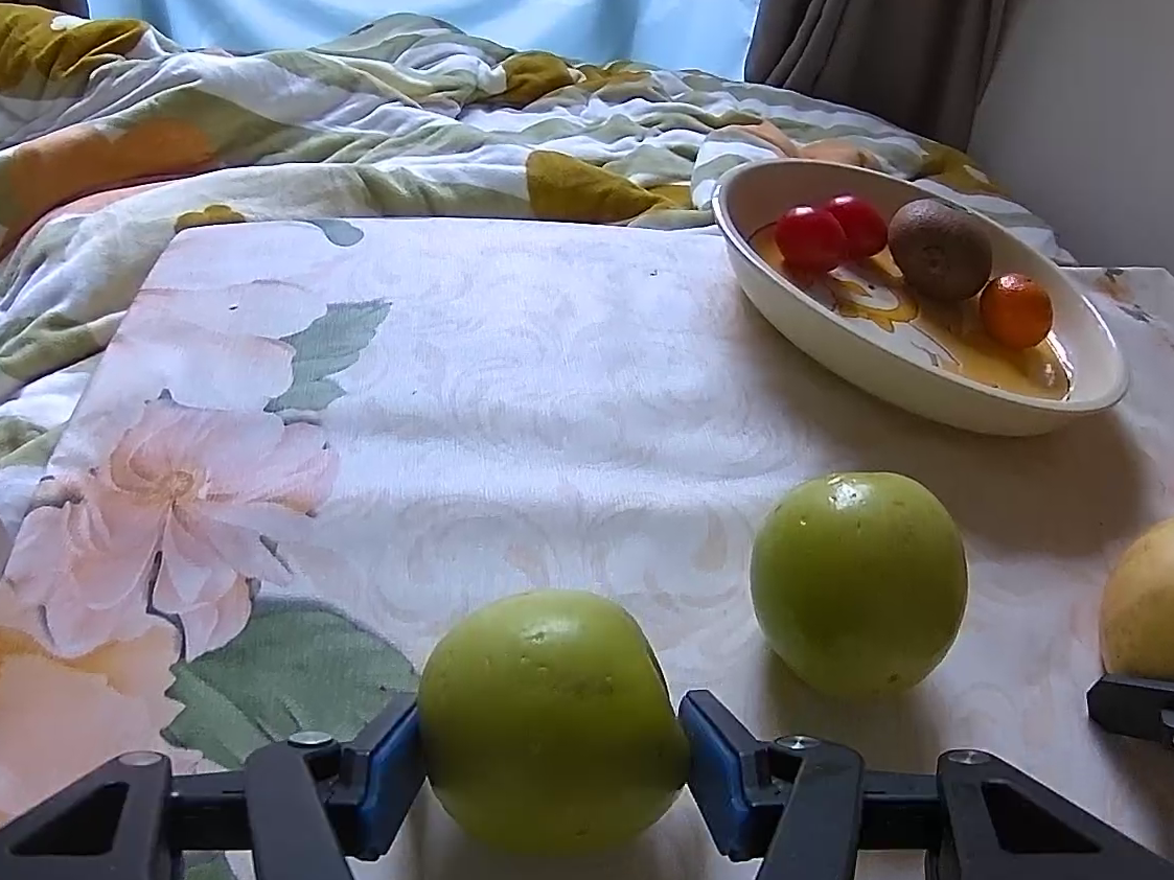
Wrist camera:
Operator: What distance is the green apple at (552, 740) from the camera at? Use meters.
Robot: 0.117
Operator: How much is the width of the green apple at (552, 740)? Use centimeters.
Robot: 4.2
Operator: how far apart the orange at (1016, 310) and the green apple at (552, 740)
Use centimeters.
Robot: 28.9
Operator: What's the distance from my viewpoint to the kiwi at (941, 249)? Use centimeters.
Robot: 29.2
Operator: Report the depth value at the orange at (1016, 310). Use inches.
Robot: 11.2
